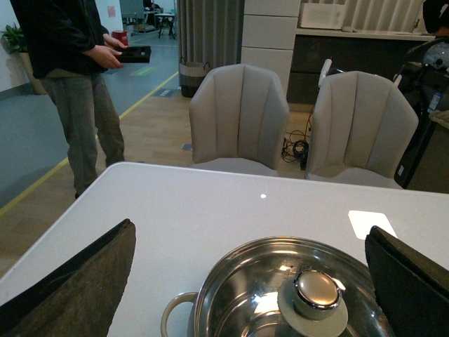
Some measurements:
State which side of the image the lid knob at x=316, y=293 should be moved toward to align with the gripper.
A. left B. right
=> A. left
Judging by the camera view, is the pot at x=231, y=295 farther away than 16cm from the gripper's fingertips, straight-line?
A. No B. Yes
=> B. Yes
